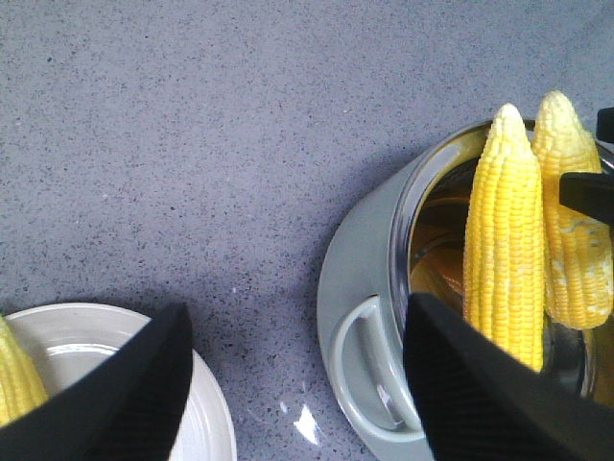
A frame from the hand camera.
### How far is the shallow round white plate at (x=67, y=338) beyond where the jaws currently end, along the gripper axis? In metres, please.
0.151 m

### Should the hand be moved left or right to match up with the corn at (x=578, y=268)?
Right

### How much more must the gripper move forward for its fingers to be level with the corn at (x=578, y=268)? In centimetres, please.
18.0 cm

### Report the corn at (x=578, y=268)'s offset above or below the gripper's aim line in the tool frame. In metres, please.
0.082 m down

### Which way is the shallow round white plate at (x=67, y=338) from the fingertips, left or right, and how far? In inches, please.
5.5 in left

